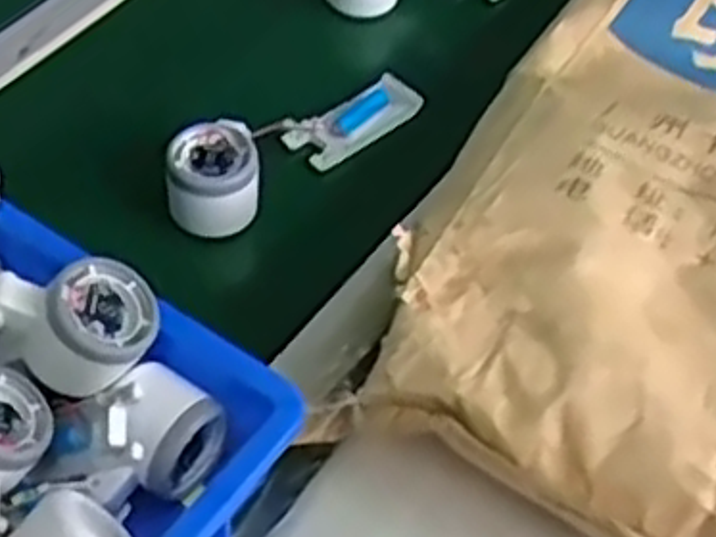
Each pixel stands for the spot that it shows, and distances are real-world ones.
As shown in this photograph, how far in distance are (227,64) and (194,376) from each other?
39.2 centimetres

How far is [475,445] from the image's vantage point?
1.980 feet

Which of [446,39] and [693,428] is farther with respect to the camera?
[446,39]

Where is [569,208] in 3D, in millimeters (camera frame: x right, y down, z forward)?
(120, -34, 668)

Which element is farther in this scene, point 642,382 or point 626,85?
point 626,85

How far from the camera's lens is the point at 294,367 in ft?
2.367

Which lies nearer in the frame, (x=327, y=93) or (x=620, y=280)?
(x=620, y=280)

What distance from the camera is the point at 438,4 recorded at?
0.928m

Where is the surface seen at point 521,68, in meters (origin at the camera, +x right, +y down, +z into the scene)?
(0.111, -0.137, 0.803)

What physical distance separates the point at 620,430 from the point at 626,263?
105mm

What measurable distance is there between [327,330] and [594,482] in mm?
202

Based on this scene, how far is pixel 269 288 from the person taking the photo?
81.9 cm

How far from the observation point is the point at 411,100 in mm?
834

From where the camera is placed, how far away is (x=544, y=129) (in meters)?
0.732

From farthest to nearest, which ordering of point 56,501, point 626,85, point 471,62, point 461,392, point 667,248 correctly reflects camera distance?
point 471,62
point 626,85
point 667,248
point 461,392
point 56,501

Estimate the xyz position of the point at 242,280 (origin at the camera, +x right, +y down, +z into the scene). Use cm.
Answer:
(-8.2, 0.9, 82.0)

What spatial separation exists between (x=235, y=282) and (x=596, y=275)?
0.286 m

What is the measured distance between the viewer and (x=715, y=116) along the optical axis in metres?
0.764

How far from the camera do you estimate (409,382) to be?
61.2 centimetres

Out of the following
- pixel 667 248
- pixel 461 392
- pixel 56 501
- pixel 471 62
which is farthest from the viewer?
pixel 471 62

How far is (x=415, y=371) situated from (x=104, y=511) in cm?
17.5

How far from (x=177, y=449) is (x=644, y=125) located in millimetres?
353

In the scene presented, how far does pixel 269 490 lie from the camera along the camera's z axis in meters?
0.625
